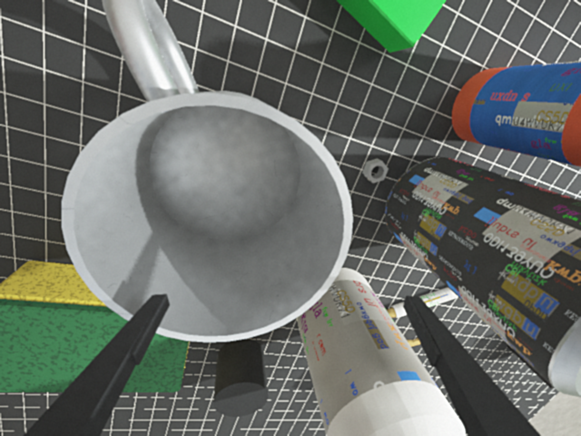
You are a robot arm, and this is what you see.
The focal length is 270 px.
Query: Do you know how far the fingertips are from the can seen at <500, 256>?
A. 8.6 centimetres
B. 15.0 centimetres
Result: A
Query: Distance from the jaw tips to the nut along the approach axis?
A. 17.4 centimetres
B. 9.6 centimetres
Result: B
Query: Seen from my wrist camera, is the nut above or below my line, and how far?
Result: up 1.3 centimetres
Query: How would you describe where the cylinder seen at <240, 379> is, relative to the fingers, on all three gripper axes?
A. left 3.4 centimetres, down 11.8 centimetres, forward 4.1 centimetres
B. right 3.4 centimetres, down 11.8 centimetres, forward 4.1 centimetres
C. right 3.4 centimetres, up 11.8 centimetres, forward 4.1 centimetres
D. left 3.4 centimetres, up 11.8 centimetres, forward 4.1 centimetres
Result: A
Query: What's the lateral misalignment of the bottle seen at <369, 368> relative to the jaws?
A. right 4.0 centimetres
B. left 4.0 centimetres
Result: A
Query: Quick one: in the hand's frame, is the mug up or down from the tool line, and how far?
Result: up 0.4 centimetres
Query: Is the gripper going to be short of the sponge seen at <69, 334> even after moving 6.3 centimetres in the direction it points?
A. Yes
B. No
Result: B
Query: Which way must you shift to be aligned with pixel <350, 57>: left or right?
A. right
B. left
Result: A
